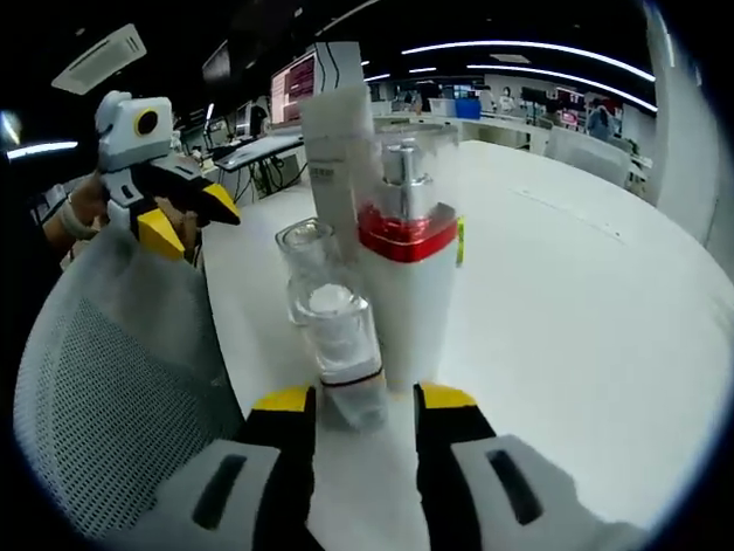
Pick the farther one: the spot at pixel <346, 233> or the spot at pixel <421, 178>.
the spot at pixel <346, 233>
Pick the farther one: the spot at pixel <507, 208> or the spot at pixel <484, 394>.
the spot at pixel <507, 208>
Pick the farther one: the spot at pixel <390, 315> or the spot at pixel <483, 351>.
the spot at pixel <483, 351>
